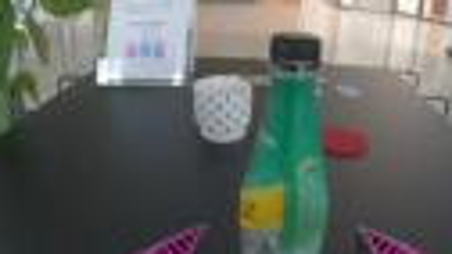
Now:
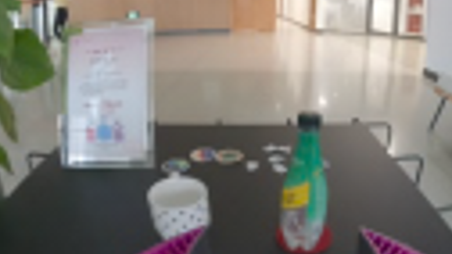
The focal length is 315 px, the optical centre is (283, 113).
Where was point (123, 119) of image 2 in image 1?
[165, 38]
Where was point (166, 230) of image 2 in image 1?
[209, 119]
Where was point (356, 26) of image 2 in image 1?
[382, 5]
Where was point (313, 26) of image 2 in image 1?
[339, 2]
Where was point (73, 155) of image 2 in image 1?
[110, 73]
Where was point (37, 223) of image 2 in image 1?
[67, 126]
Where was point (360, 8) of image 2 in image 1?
out of view
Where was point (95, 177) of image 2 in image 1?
[130, 91]
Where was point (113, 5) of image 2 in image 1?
out of view
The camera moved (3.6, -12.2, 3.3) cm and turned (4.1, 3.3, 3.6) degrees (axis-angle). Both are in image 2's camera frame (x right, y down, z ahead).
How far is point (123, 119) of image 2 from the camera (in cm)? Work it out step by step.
Match in image 1: (165, 38)
Lens distortion: too large to triangulate
Depth by eye ≈ 63.9 cm
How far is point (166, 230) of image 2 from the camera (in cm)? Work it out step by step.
Match in image 1: (209, 119)
Lens distortion: too large to triangulate
Depth by eye ≈ 41.5 cm
